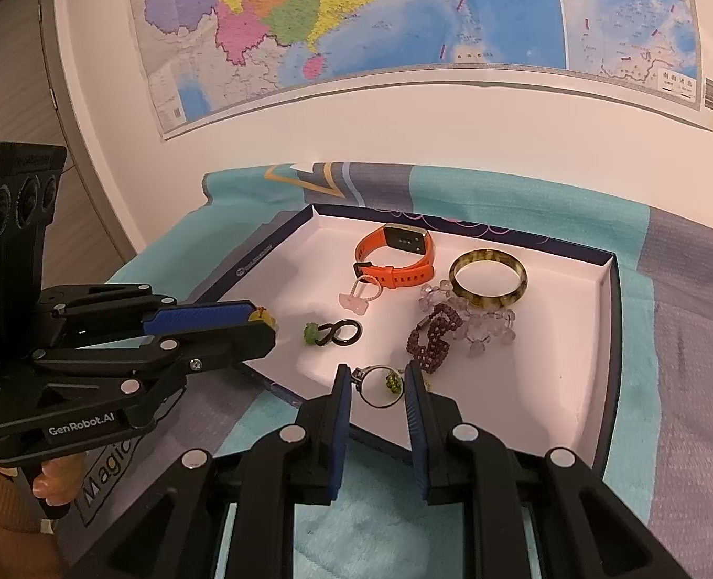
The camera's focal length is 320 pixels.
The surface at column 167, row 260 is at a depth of 0.399 m.
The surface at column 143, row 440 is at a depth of 0.190 m.
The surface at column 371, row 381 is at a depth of 0.196 m.
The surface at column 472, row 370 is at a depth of 0.184 m.
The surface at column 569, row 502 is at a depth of 0.046 m.
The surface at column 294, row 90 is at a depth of 0.356 m.
